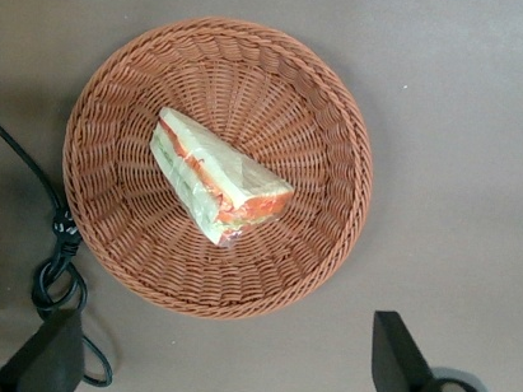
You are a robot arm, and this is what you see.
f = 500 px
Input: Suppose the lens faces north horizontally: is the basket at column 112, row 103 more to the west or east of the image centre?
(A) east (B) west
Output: (B) west
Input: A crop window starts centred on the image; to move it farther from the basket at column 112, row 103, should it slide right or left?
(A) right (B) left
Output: (A) right
